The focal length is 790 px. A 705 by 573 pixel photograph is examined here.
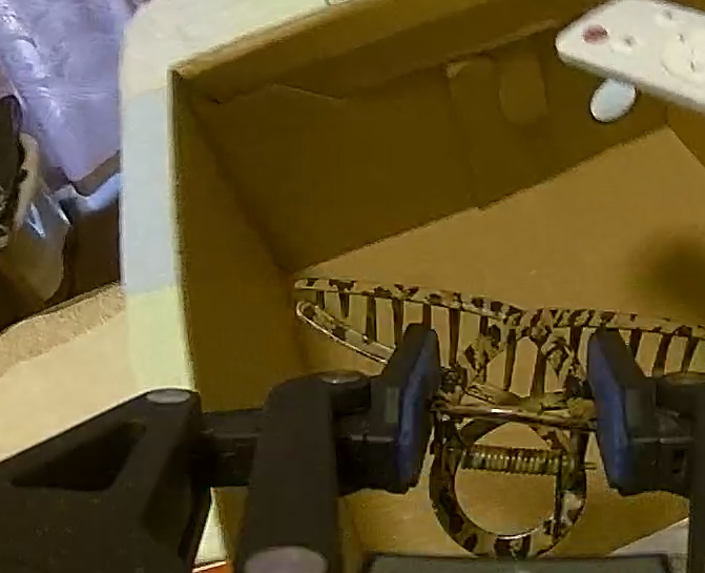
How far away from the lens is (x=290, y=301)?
14.14 inches

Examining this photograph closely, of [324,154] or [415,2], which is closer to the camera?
[415,2]

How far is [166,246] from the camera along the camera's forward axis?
1.367 ft

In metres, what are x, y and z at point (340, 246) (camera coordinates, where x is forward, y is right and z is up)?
(0.367, -0.005, 0.018)

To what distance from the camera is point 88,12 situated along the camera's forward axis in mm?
1408

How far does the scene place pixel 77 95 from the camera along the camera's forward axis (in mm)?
1523

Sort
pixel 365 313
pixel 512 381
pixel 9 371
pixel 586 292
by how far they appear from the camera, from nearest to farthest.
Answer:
1. pixel 512 381
2. pixel 365 313
3. pixel 586 292
4. pixel 9 371

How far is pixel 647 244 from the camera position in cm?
32.7

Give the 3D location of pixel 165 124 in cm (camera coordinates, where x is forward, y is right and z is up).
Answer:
(48.2, -12.1, 9.8)

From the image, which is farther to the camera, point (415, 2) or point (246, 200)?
point (246, 200)

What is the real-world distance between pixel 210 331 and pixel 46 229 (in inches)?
53.11

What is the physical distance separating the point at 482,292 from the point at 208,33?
30.8cm

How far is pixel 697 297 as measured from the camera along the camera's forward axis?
305 mm

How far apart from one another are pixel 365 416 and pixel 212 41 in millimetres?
465

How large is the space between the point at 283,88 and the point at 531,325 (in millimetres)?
175

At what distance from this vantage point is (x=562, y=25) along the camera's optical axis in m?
0.297

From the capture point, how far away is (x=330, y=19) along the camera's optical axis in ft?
0.914

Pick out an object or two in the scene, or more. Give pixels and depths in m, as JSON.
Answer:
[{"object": "cardboard box", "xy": [433, 74], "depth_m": 0.304}]
